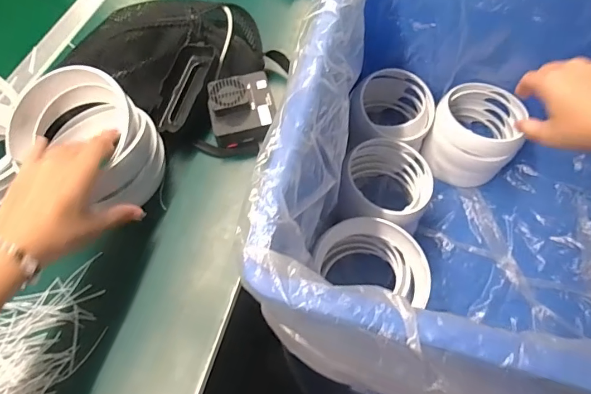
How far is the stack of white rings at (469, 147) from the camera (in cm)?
58.0
